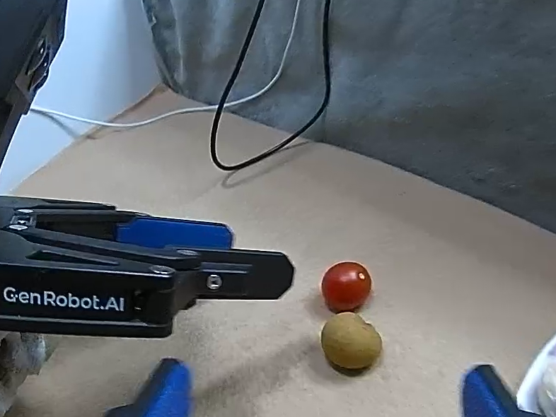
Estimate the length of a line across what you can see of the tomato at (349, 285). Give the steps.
Real span ≈ 2.5 cm
Edge pixels: (321, 288), (371, 284)
Span in pixels = √((371 − 321)² + (288 − 284)²) = 50 px
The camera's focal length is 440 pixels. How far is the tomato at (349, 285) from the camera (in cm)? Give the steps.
Depth = focal length × real span ÷ span in pixels = 440 × 2.5 ÷ 50 = 22.0 cm
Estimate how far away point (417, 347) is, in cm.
20.2
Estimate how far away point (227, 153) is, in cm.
34.5
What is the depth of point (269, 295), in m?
0.168
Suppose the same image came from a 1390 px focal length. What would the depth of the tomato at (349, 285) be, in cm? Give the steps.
Depth = focal length × real span ÷ span in pixels = 1390 × 2.5 ÷ 50 = 69.5 cm
